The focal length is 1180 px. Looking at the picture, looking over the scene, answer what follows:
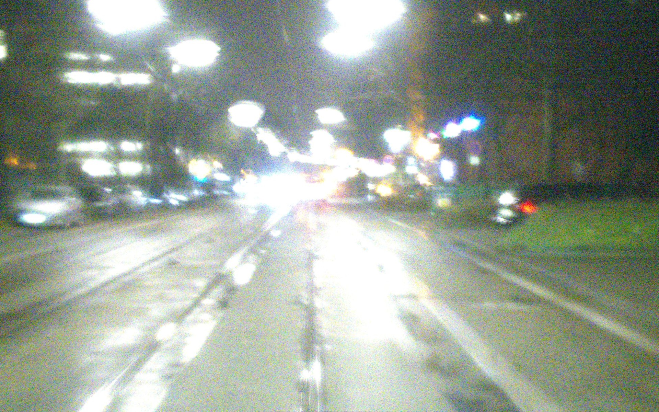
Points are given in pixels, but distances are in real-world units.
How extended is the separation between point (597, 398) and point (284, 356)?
2.87 meters

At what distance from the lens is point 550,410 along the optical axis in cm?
790

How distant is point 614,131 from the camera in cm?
7002

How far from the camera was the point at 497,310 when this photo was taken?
45.3 ft

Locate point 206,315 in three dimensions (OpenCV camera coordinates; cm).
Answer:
(-135, 126, 1312)

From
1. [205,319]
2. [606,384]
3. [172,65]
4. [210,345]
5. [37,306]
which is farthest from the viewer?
[172,65]

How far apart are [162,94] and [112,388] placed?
56099mm

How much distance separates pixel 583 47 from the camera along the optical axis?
128 ft

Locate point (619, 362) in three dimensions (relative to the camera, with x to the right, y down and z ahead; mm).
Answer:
(2547, 1389, 10268)

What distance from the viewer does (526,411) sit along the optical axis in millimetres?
7832

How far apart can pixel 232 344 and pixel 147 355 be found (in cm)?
99

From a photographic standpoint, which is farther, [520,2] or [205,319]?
[520,2]

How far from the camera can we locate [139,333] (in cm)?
1146

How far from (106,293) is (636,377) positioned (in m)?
8.18

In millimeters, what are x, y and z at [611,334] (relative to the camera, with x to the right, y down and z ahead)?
(2885, 1344, 11949)

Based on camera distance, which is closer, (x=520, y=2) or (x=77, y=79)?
(x=520, y=2)

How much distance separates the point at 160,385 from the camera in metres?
8.62

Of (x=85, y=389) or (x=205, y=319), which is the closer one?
(x=85, y=389)

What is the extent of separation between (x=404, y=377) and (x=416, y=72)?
54489mm

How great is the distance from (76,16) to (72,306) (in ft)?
84.6

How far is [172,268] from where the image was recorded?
66.7 ft

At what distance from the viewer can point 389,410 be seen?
7712 millimetres

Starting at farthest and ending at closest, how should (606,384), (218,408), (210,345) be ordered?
(210,345)
(606,384)
(218,408)
